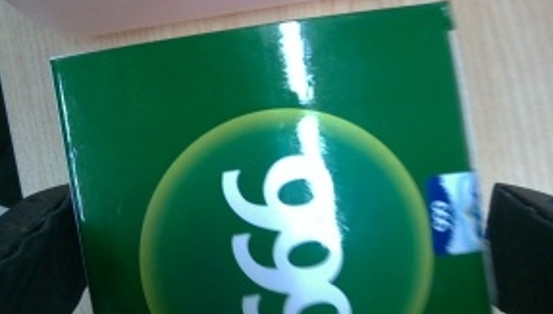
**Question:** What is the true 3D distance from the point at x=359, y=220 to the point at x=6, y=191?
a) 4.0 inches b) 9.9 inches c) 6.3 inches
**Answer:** b)

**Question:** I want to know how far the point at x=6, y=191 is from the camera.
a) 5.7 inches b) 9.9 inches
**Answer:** b)

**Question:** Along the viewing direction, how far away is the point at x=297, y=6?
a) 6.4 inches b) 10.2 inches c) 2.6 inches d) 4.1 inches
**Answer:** a)

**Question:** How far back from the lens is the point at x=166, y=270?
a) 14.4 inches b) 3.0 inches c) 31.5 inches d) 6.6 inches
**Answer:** b)

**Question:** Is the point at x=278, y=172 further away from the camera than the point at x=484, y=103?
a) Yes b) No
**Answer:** b)

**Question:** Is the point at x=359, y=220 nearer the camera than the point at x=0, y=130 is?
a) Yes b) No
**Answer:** a)

